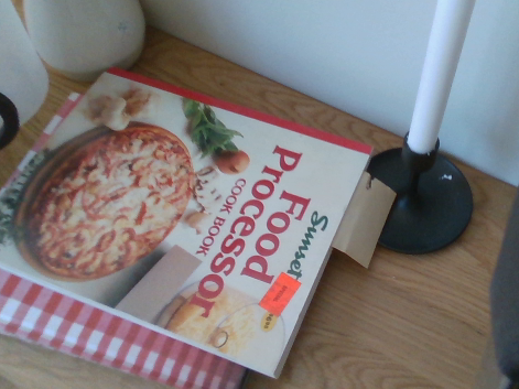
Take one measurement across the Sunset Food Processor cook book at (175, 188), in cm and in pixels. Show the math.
True span ≈ 20.8 cm
Edges: (123, 319), (211, 98)
Span in pixels = √((211 - 123)² + (319 - 98)²) = 238 px
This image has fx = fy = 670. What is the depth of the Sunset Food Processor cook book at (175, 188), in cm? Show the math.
Distance = focal length × true span / span in pixels = 670 × 20.8 / 238 = 58.6 cm
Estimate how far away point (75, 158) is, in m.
0.585
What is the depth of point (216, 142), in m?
0.593
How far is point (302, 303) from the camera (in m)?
0.509
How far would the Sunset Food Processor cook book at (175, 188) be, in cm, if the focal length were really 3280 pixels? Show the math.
Distance = focal length × true span / span in pixels = 3280 × 20.8 / 238 = 286.7 cm
